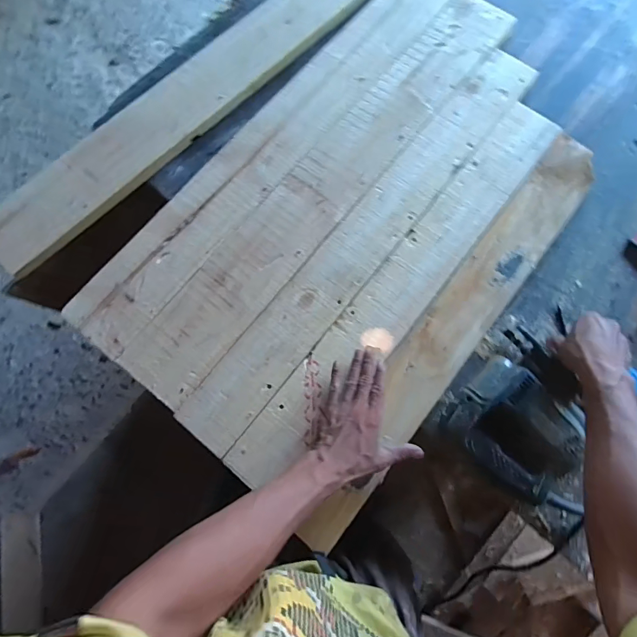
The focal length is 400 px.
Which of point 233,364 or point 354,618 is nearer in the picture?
point 354,618

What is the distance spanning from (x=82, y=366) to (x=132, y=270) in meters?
1.022

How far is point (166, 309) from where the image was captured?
2.218 feet

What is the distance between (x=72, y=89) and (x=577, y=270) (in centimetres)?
207.4

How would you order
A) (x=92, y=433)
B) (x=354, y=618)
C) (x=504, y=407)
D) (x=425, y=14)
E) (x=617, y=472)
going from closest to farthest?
1. (x=617, y=472)
2. (x=354, y=618)
3. (x=504, y=407)
4. (x=425, y=14)
5. (x=92, y=433)

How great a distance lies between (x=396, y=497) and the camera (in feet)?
4.417

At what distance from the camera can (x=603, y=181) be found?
71.1cm

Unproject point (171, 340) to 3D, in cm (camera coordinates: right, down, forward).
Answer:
(-23.0, 3.3, 66.3)

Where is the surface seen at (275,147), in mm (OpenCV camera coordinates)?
(-76, -315, 733)

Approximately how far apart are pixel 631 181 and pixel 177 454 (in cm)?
154.2

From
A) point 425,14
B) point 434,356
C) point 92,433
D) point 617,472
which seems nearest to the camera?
point 617,472

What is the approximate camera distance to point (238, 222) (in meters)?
0.700

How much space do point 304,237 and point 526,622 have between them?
1.238 m

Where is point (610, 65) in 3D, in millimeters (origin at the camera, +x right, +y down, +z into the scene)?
(582, -504, 741)

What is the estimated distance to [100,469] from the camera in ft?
4.764

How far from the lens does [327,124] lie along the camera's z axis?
733 millimetres

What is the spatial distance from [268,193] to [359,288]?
237 mm

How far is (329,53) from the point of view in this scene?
76.9 cm

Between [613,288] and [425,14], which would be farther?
[425,14]

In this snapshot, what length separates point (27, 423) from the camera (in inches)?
58.72

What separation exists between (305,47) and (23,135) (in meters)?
1.564

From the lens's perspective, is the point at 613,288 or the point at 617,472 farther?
the point at 613,288

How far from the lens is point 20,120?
5.761ft
